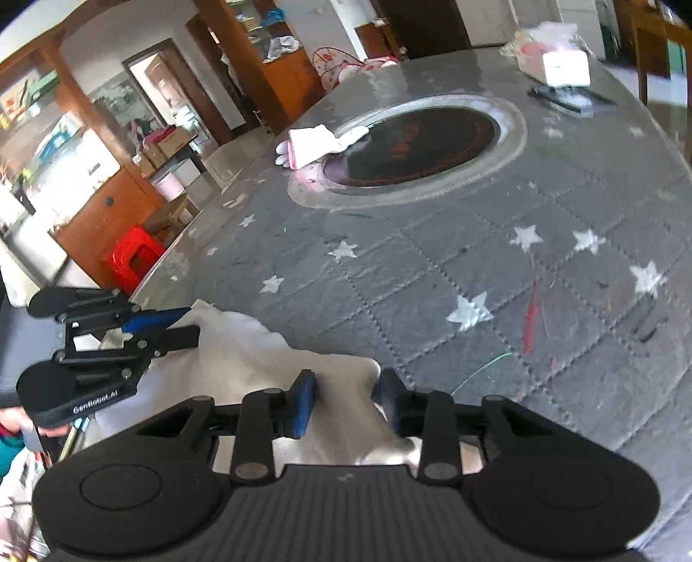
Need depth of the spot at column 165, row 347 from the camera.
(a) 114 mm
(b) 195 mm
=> (b)
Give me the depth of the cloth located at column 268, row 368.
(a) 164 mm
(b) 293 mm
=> (a)
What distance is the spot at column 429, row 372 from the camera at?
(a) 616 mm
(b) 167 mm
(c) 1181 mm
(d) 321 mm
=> (b)
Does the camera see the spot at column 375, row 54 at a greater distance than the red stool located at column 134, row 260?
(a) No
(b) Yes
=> (b)
